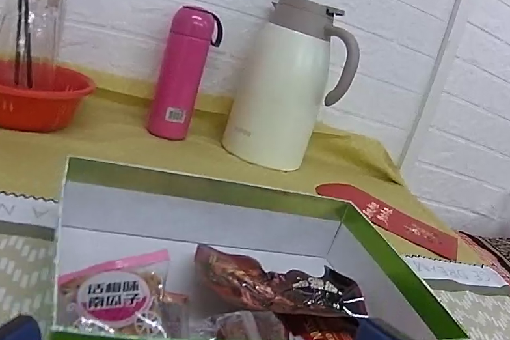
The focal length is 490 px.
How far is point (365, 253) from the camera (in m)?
0.436
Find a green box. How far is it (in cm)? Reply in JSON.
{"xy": [117, 212], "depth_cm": 42.2}
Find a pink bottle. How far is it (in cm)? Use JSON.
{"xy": [193, 24], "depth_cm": 66.5}
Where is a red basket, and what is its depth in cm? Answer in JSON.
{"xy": [23, 109], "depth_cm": 57.3}
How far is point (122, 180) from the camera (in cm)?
41.0
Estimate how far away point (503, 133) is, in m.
0.916
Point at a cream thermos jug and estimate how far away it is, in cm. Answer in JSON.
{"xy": [276, 106], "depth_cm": 69.5}
